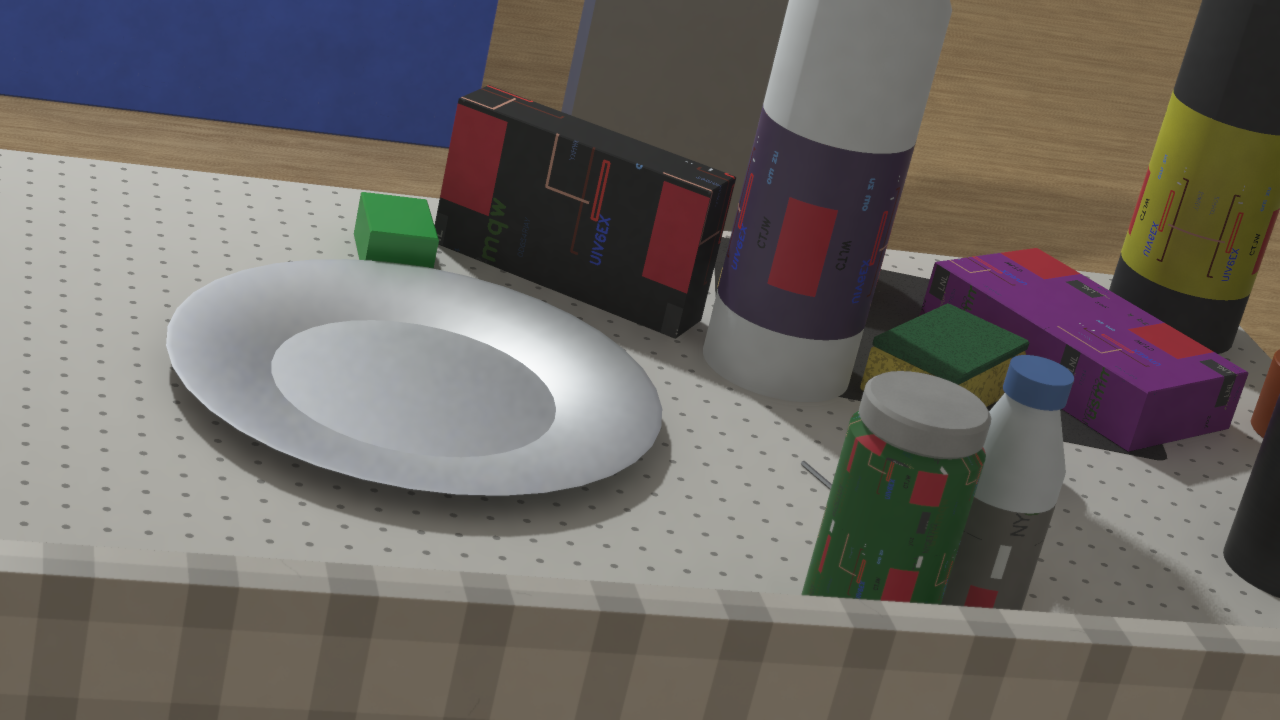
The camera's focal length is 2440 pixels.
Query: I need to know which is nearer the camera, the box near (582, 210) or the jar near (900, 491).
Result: the jar
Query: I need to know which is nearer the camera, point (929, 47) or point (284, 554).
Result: point (284, 554)
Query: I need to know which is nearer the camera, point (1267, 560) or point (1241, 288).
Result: point (1267, 560)
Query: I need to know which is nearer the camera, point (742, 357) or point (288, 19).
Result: point (742, 357)
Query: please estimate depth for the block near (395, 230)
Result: approx. 4.7 feet
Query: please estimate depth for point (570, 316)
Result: approx. 4.6 feet
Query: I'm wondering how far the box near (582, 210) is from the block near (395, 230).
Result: approx. 0.4 feet
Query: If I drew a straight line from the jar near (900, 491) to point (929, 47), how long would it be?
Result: approx. 1.1 feet
